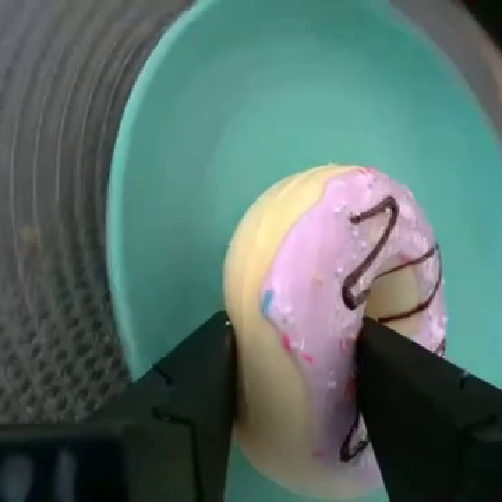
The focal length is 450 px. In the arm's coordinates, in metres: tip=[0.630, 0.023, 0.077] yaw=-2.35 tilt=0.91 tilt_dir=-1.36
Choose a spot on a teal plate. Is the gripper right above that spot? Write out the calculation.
Teal plate: at (215, 127)
Spot straight below the gripper: (301, 334)
Gap right in the picture: about -0.011 m
Gap up in the picture: about 0.074 m
Picture right, in the arm's axes = (cos(yaw), sin(yaw)) = (cos(-2.35), sin(-2.35)) = (-0.703, -0.711)
Picture up, in the arm's axes = (-sin(yaw), cos(yaw)) = (0.711, -0.703)
Move = gap right * picture right + gap up * picture up = -0.011 * (-0.703, -0.711) + 0.074 * (0.711, -0.703) = (0.060, -0.044) m
Target = tip + move = (0.630, 0.023) + (0.060, -0.044) = (0.690, -0.021) m
Length of the move = sqrt(0.060^2 + (-0.044)^2) = 0.074 m
Lined up (within 0.02 m)? 0.074 >= 0.02, so no
